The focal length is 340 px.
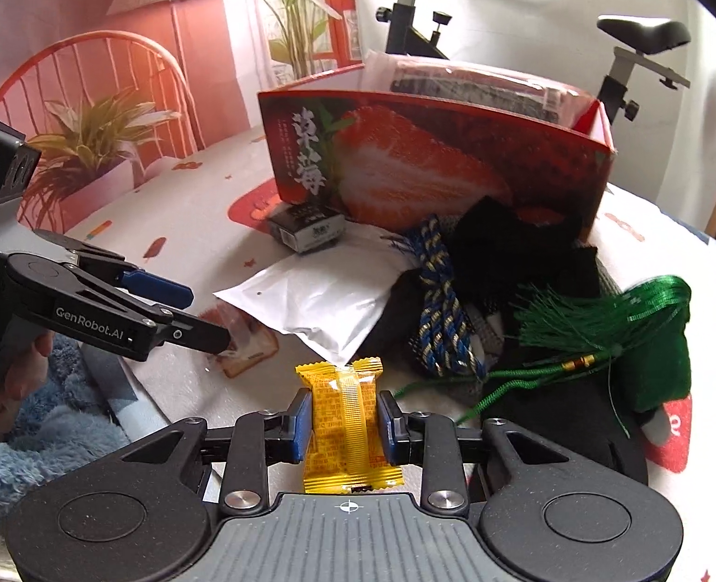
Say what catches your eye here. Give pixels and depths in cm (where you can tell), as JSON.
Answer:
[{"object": "yellow snack packet", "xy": [345, 424], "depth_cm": 13.3}, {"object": "blue fluffy rug", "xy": [46, 429]}, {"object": "green tassel", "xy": [607, 317], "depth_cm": 16.7}]

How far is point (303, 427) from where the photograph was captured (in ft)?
0.351

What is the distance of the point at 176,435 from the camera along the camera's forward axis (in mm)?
77

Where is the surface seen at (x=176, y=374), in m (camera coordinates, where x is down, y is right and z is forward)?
(0.058, -0.129, 0.219)

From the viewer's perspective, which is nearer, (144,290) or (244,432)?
(244,432)

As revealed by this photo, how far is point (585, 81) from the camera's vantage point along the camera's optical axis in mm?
751

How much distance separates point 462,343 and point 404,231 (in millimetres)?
140

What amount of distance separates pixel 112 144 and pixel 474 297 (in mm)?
567

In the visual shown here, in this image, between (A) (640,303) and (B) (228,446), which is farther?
(A) (640,303)

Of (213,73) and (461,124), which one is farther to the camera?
(213,73)

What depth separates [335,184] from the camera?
312 millimetres

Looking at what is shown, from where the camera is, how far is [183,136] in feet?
1.744

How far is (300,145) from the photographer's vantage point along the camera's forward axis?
304mm

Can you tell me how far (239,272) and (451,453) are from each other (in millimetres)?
261

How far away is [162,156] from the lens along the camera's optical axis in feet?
1.685

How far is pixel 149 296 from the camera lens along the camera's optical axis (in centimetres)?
22.6

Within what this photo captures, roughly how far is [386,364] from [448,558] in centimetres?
17.1

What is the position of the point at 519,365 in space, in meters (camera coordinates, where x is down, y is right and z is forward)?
(0.041, 0.093, 0.182)
